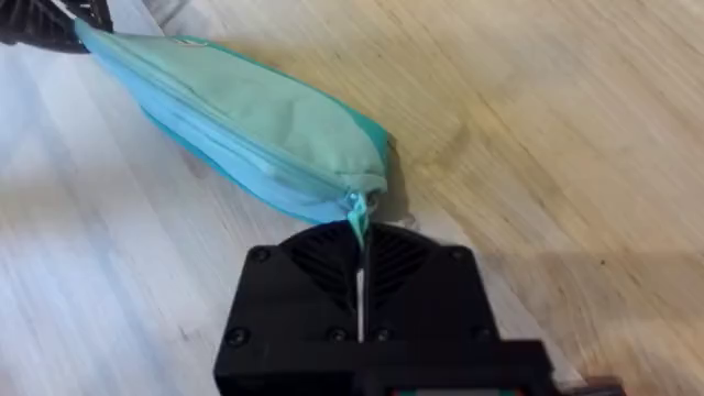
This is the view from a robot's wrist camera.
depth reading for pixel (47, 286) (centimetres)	35.0
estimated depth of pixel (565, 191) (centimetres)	24.1
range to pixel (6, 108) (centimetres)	39.6
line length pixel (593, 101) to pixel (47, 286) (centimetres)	44.8
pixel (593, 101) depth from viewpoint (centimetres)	24.4
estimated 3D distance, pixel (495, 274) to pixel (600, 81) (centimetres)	13.3
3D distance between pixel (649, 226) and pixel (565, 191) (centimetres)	4.6
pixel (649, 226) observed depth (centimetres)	22.7
